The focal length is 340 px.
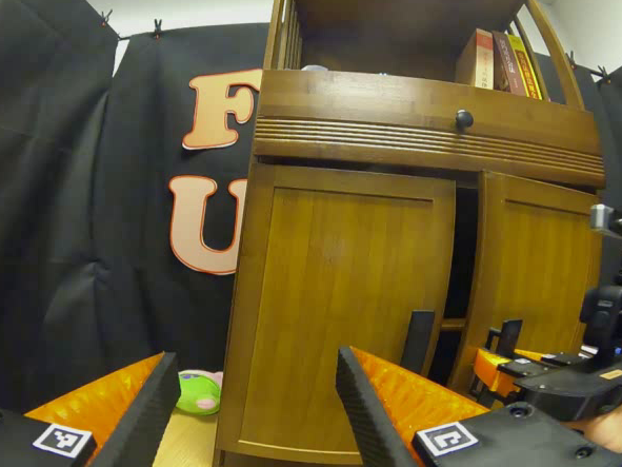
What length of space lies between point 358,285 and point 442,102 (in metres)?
0.32

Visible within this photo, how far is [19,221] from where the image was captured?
60.4 cm

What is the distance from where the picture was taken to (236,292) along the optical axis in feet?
1.44

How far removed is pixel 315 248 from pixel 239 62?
887 millimetres

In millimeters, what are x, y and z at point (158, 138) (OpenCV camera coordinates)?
(-498, -353, 985)

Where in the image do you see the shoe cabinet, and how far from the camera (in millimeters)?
(415, 133), 430 millimeters

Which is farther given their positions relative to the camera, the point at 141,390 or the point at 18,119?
the point at 18,119

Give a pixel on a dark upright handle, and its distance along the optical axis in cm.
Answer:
(417, 343), 39.5 cm

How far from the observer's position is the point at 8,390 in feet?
1.72

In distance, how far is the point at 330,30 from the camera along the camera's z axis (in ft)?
2.63

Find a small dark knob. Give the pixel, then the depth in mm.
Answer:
(463, 119), 405 mm

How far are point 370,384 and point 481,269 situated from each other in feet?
1.14

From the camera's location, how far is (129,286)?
3.225 ft

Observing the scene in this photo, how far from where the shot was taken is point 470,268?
43.8 centimetres

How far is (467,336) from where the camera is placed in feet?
1.30

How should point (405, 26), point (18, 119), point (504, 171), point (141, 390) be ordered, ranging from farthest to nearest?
point (405, 26)
point (18, 119)
point (504, 171)
point (141, 390)

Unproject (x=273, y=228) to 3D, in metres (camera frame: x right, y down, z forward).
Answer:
(-0.050, -0.008, 0.443)

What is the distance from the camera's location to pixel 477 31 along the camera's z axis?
0.58 meters

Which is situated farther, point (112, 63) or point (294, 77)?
point (112, 63)

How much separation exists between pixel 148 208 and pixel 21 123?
1.701 ft
